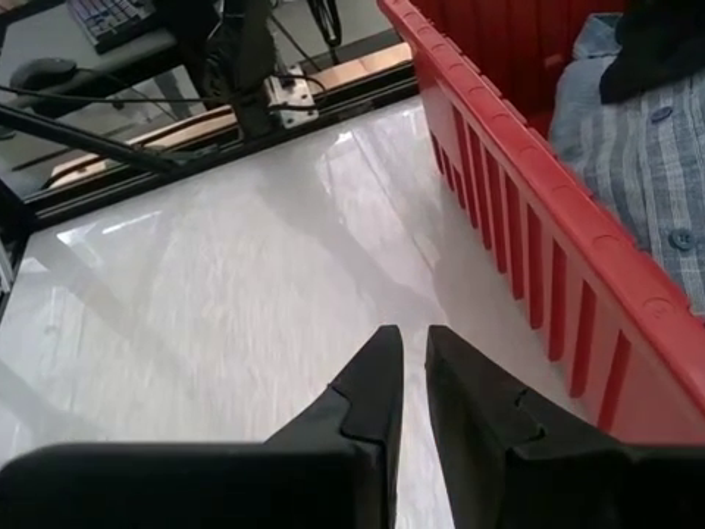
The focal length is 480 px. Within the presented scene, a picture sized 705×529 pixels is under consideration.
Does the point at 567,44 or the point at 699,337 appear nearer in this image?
the point at 699,337

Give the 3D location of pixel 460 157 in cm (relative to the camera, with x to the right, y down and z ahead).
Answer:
(9.6, -9.5, 41.9)

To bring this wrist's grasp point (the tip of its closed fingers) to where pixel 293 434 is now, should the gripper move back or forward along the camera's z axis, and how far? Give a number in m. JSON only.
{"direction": "back", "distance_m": 0.048}

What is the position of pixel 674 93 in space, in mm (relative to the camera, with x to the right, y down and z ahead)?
(214, -114, 304)

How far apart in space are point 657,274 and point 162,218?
61.9 centimetres

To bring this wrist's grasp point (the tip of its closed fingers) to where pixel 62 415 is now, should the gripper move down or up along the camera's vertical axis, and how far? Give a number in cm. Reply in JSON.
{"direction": "down", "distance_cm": 12.7}

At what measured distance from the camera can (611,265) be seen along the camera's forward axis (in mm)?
170

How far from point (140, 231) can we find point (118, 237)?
1.24 inches

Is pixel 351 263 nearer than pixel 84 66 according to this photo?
Yes

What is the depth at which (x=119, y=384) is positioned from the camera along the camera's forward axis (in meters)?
0.477

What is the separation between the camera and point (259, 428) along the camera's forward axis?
405mm

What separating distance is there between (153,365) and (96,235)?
0.911ft

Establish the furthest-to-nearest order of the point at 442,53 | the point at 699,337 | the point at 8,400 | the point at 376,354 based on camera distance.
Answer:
the point at 8,400 > the point at 442,53 > the point at 699,337 > the point at 376,354

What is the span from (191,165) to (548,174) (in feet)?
1.964

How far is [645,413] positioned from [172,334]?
1.426 ft

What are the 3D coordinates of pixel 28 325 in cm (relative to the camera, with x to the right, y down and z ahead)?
(-38.4, 7.2, 57.1)

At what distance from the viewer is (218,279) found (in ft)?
1.788

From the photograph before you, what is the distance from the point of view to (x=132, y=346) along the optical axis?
0.509m

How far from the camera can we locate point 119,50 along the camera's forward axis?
102.3cm

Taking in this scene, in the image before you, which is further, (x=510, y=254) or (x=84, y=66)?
(x=84, y=66)

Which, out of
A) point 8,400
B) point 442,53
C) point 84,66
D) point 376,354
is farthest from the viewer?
point 84,66

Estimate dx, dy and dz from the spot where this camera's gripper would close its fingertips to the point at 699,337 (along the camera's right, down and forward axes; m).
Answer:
(0.094, 0.004, 0.035)

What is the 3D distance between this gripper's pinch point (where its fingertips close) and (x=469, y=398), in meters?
0.035

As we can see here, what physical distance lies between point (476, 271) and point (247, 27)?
377 millimetres

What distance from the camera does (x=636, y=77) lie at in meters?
0.338

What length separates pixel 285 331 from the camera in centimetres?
47.1

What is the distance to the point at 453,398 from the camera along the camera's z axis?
0.083 m
